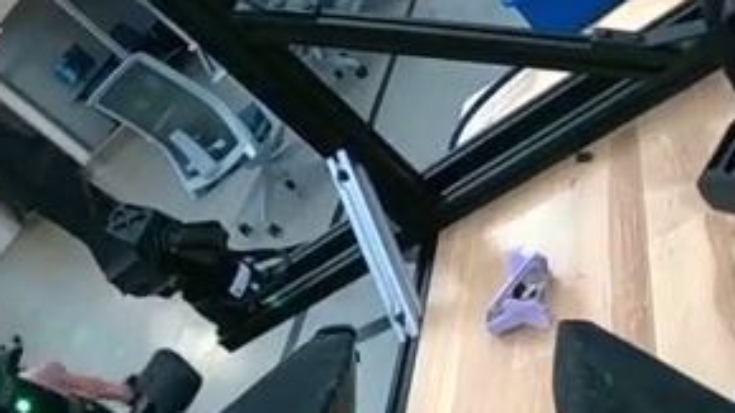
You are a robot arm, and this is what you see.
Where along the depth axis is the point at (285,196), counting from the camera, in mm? About 3682 millimeters
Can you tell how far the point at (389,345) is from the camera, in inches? About 24.3 inches
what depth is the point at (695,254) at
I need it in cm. About 44.0 centimeters
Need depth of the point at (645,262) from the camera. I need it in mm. About 466 millimeters
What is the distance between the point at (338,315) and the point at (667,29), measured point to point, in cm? About 35.2 centimeters
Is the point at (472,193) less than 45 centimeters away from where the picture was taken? No
